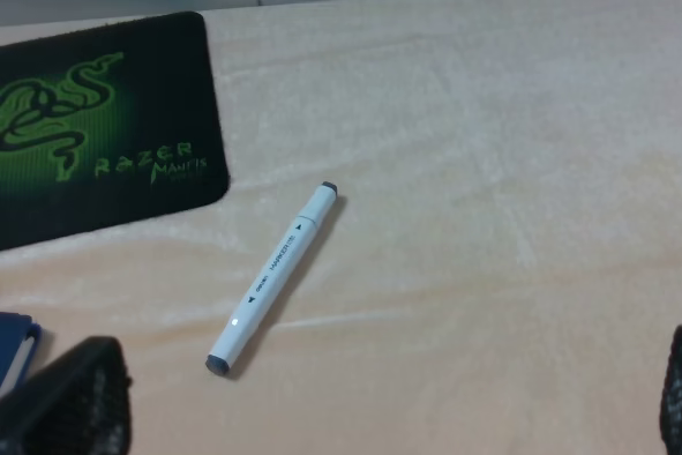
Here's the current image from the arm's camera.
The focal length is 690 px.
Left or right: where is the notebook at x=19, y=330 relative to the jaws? Left.
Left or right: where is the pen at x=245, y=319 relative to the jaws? Left.
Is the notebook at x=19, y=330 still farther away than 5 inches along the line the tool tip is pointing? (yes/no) Yes.
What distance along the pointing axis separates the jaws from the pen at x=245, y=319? 25.2 centimetres.
